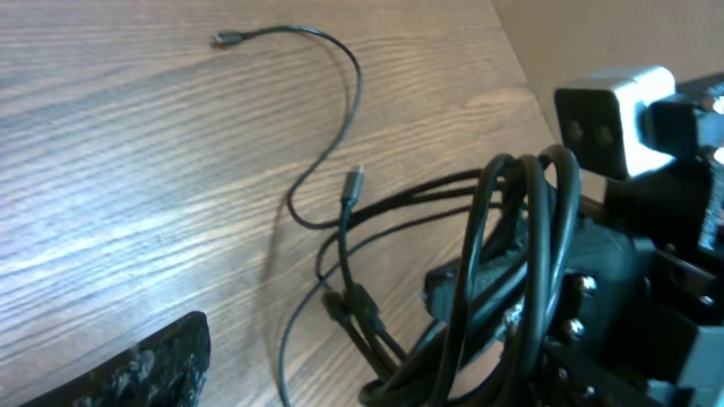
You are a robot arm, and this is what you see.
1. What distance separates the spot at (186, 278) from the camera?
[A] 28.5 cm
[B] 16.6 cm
[A]
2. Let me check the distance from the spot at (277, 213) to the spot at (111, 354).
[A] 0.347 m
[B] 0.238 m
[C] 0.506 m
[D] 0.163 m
[D]
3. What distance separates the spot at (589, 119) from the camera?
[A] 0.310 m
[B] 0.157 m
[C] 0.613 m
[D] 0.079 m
[B]
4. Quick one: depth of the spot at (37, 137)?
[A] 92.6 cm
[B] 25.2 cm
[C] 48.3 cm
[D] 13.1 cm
[B]
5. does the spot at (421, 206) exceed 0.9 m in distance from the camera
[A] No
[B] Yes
[A]
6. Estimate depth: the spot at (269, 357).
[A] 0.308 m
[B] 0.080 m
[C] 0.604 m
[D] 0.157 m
[A]
